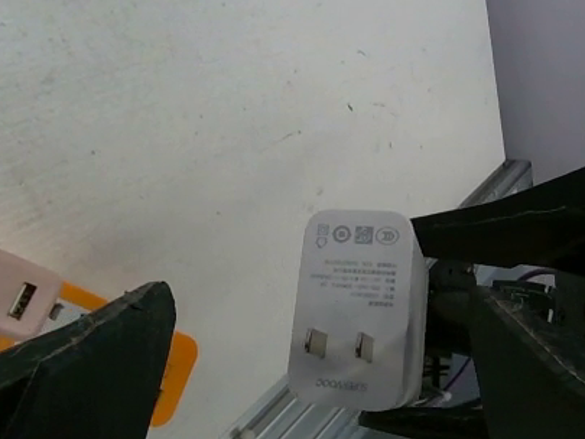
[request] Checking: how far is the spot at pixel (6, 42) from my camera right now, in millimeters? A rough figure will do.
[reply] 260
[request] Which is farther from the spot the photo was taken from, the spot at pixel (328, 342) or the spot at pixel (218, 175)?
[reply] spot at pixel (218, 175)
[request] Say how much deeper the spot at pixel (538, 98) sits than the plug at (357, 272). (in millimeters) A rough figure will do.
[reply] 503
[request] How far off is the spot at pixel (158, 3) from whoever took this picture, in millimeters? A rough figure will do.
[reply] 314
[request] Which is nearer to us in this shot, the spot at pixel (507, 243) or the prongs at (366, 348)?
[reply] prongs at (366, 348)
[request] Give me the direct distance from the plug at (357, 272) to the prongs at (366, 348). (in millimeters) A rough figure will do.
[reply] 21
